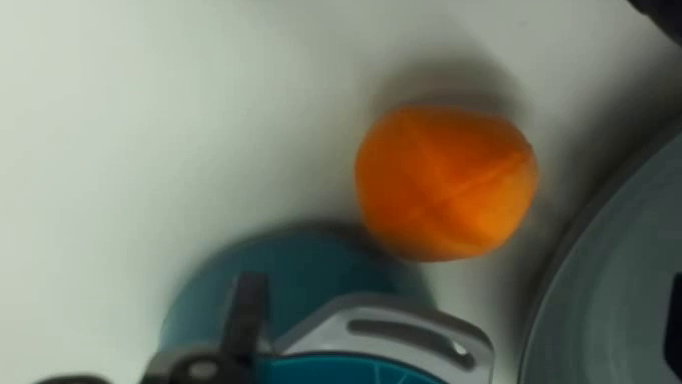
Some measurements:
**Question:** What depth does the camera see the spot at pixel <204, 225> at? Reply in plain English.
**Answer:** 27.4 centimetres from the camera.

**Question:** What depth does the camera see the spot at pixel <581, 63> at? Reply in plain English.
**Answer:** 26.0 centimetres from the camera.

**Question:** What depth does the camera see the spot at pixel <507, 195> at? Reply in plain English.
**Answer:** 23.2 centimetres from the camera.

